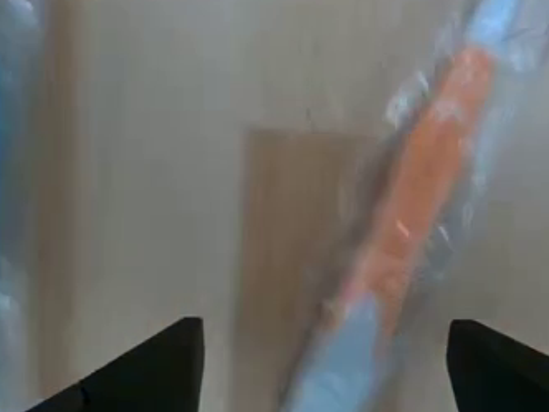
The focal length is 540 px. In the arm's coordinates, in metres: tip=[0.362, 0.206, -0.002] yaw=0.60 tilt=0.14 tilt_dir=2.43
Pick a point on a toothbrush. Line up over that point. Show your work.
Toothbrush: at (348, 369)
Where the gripper would land: (326, 329)
Offset right in the image: about 0.005 m
Offset up in the image: about -0.010 m
Image right, in the arm's axes = (cos(yaw), sin(yaw)) = (cos(0.60), sin(0.60)) = (0.825, 0.565)
Image up, in the arm's axes = (-sin(yaw), cos(yaw)) = (-0.565, 0.825)
Move = offset right * image right + offset up * image up = 0.005 * (0.825, 0.565) + (-0.010) * (-0.565, 0.825) = (0.010, -0.005) m
Target = tip + move = (0.362, 0.206) + (0.010, -0.005) = (0.372, 0.201) m
Length of the move = sqrt(0.010^2 + (-0.005)^2) = 0.011 m
Lined up to begin with (within 0.02 m)? 0.011 < 0.02, so yes
